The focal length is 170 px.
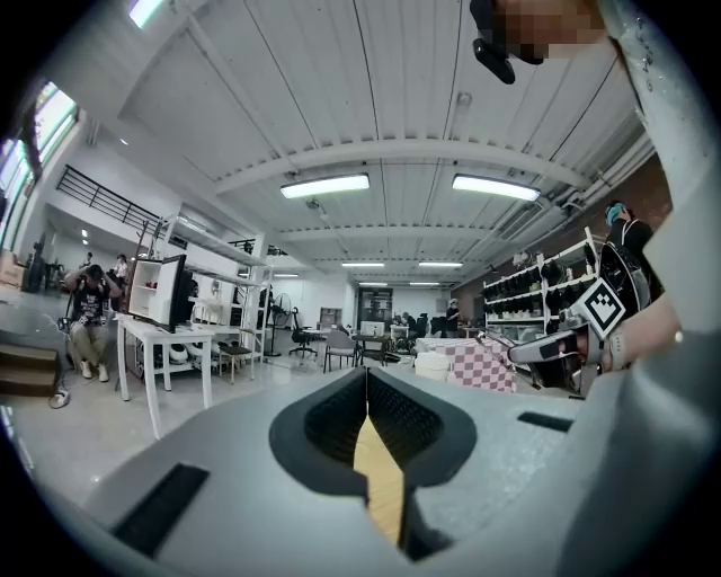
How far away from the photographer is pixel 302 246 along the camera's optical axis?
4.49m

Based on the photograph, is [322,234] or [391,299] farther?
[391,299]

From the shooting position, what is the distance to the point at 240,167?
1846mm

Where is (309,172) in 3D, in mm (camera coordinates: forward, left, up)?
(2101, 774, 1606)

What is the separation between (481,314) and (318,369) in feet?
15.26

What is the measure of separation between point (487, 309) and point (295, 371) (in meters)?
4.41

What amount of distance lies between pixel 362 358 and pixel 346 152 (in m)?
3.39

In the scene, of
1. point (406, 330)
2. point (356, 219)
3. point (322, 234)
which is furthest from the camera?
point (406, 330)

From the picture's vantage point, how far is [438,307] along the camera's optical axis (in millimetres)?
4729

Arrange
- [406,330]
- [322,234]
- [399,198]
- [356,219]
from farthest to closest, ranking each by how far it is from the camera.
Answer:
1. [406,330]
2. [322,234]
3. [356,219]
4. [399,198]

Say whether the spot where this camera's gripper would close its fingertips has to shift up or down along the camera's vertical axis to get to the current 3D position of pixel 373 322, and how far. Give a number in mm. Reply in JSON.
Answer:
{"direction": "down", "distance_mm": 622}

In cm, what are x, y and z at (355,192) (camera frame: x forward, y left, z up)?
(251.5, 13.2, 149.7)

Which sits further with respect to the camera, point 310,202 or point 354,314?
point 354,314

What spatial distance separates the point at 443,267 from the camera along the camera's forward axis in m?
4.66

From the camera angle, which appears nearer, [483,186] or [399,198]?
[483,186]

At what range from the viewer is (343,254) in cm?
497.8

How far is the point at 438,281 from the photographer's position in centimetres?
466.0

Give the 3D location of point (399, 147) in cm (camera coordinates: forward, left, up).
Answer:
(151.7, -38.4, 149.9)

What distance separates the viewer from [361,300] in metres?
5.02

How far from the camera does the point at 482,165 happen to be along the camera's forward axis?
165.2 centimetres

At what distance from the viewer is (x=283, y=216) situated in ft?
10.59

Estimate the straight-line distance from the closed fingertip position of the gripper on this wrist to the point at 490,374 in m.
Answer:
1.68

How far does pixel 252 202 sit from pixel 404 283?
421.7cm

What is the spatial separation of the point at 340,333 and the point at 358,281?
8.905ft

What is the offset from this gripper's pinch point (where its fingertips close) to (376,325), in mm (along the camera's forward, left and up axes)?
(2887, -228, -656)

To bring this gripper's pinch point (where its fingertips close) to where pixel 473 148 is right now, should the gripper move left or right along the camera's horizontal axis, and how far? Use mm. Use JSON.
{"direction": "right", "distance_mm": 1212}

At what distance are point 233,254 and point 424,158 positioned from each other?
3176 mm
